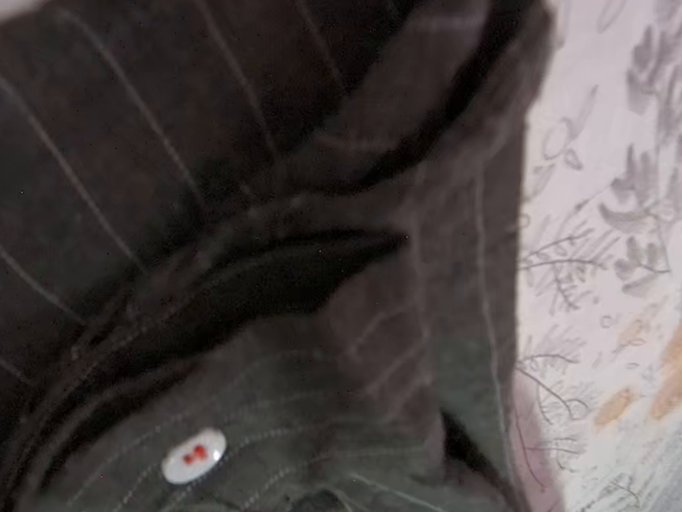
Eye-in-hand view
The camera depth at point column 570, row 88 is 4.7 inches.
The distance between the lens and point column 579, row 286 is 6.5 inches.
Point column 648, row 137 and point column 570, row 88 are 1.5 inches apart.
How much farther point column 603, row 480 is than point column 559, row 301 from the camera: 4.8 inches.
Looking at point column 596, row 20 and point column 648, row 137, the camera sits closer to point column 596, row 20.
From where the picture was taken, point column 547, row 87 is about 4.5 inches away.
The distance from point column 547, row 87 to point column 579, row 286 is 2.7 inches.
